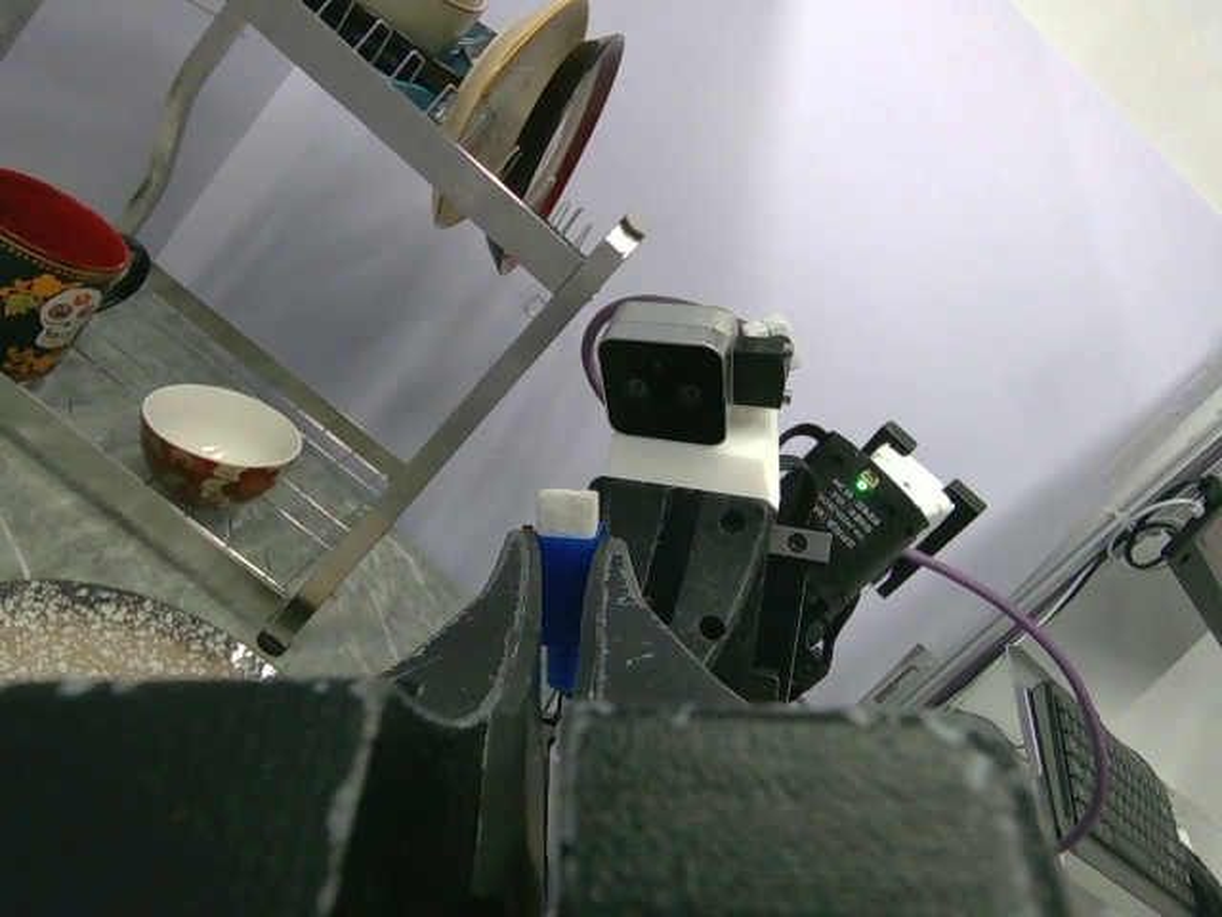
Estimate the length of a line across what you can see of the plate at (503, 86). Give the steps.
Physical span ≈ 4.6 cm
Edge pixels: (486, 52), (542, 88)
Span in the image = sqrt((542 - 486)^2 + (88 - 52)^2) = 67 px
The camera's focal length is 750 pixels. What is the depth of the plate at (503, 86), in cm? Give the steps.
Depth = focal length * physical span / span in the image = 750 * 4.6 / 67 = 51.5 cm
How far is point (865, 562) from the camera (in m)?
0.284
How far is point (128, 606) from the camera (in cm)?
46.6
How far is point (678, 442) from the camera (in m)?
0.253
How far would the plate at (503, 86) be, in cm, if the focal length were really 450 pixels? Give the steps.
Depth = focal length * physical span / span in the image = 450 * 4.6 / 67 = 30.9 cm
